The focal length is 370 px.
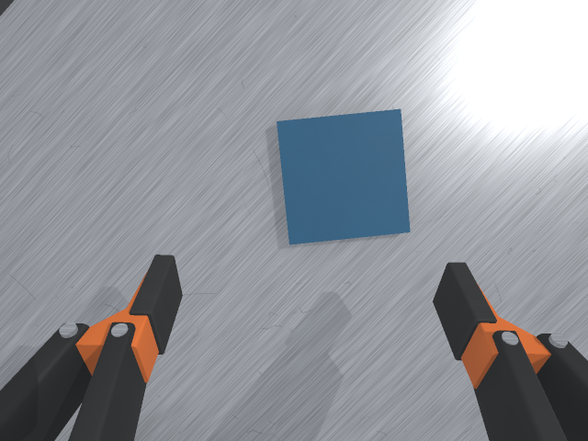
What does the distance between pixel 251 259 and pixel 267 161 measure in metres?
0.052

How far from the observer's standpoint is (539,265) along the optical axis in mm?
196

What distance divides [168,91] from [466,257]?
17.6 centimetres

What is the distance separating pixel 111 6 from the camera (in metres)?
0.182

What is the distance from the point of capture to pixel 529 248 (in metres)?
0.196

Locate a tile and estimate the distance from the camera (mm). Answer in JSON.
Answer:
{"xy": [344, 176], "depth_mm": 184}

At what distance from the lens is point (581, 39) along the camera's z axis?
187 millimetres

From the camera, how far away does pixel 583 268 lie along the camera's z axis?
0.646 feet

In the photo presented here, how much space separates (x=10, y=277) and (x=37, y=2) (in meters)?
0.139

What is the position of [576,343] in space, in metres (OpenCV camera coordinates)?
(0.153, 0.067, 0.200)

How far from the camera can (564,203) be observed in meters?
0.194

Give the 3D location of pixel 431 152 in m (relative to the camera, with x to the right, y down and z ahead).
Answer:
(0.071, -0.035, 0.191)

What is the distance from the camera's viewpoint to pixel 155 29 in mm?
183

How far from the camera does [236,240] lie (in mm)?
193

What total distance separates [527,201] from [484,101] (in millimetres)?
57
